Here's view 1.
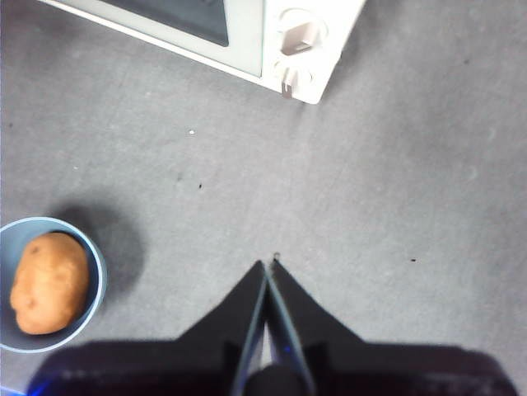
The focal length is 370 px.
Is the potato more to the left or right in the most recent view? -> left
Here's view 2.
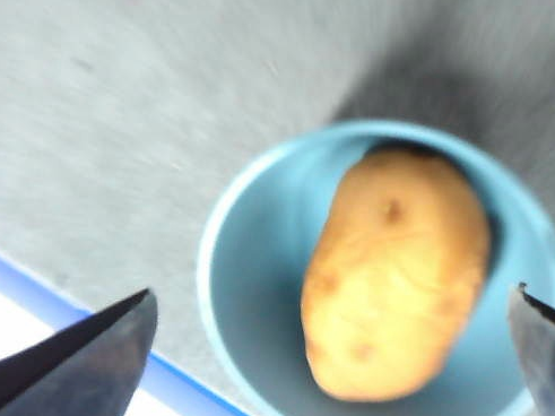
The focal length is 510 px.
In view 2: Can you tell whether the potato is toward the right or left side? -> right
